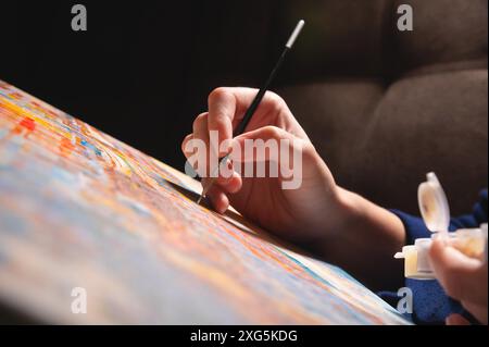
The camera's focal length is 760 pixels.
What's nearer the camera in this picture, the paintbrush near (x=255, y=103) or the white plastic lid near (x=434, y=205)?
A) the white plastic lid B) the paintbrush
A
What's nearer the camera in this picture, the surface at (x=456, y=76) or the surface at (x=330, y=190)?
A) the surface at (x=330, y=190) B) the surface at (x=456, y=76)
A
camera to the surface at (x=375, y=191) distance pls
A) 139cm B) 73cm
B
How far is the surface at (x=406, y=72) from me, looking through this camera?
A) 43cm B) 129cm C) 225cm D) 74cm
D
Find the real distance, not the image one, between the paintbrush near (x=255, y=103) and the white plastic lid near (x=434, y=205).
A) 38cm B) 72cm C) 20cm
C
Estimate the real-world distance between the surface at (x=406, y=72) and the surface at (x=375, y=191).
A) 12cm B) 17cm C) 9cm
A
